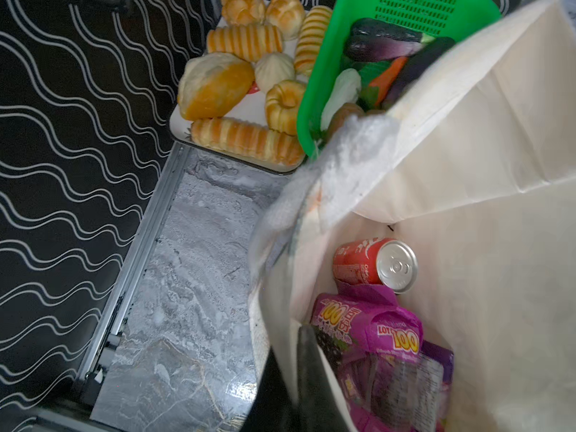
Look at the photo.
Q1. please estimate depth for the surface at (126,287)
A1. 415 mm

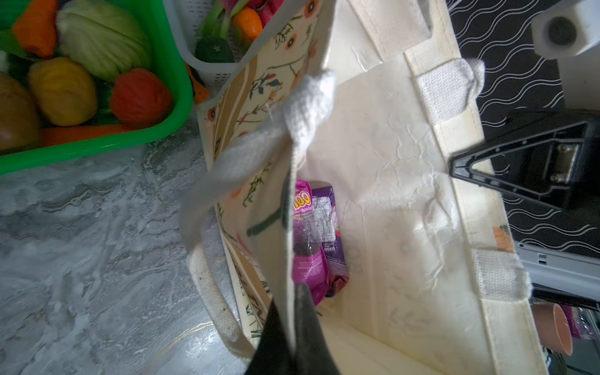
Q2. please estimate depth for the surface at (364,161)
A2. 253 mm

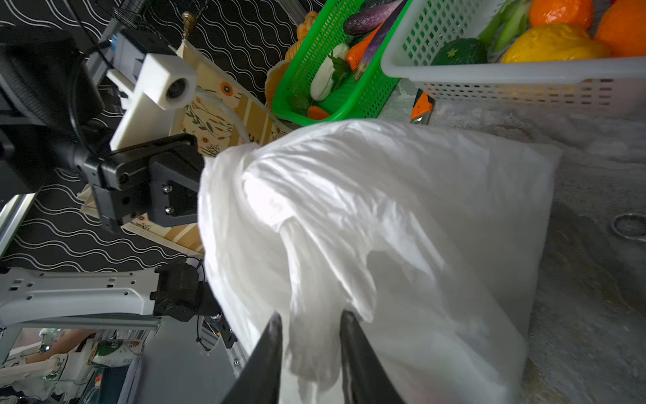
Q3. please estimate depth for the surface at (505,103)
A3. 259 mm

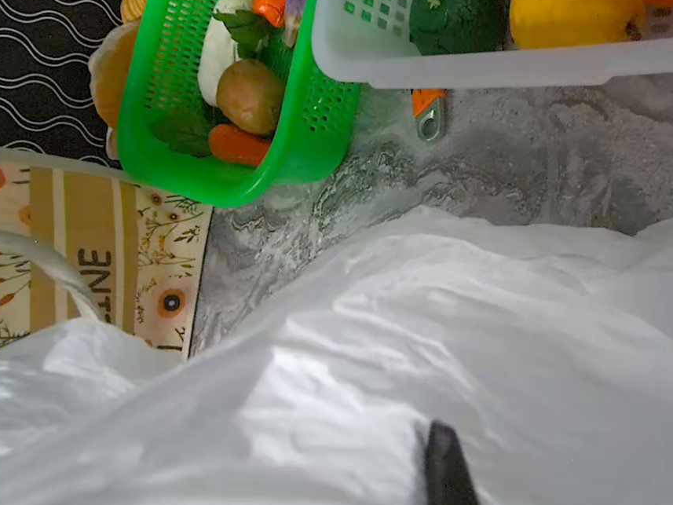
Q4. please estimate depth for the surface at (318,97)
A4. 401 mm

